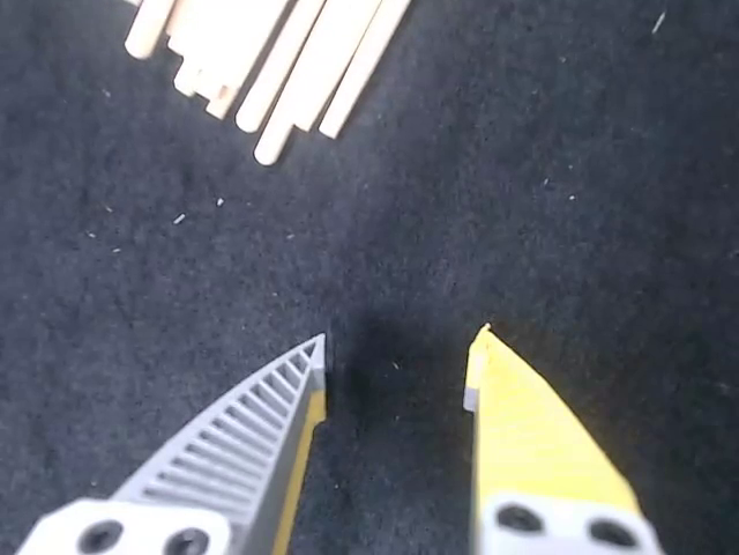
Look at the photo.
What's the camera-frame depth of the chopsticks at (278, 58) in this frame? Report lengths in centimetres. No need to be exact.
13 cm

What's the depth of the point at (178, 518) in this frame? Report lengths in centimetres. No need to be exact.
7 cm

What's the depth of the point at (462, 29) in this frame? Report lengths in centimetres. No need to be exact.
13 cm

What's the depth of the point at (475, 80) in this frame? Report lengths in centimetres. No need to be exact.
13 cm

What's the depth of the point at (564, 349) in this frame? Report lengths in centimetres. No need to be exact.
13 cm

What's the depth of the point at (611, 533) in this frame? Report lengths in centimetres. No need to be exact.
7 cm

